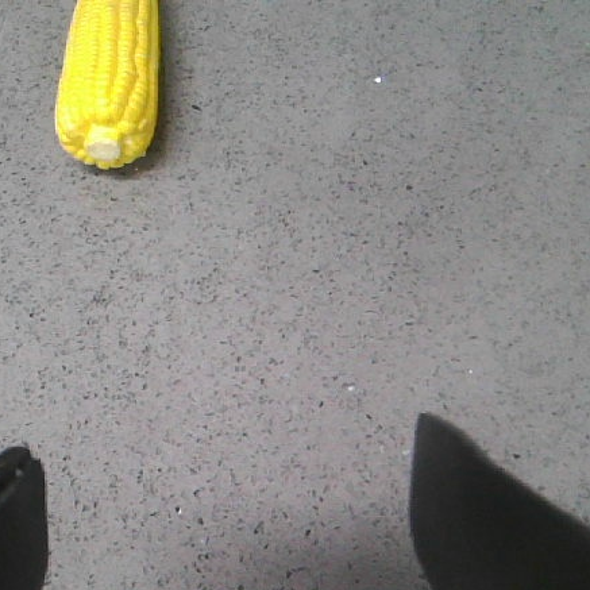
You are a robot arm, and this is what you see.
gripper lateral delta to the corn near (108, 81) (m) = left 0.059
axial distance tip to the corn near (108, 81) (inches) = 9.5
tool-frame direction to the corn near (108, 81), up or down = up
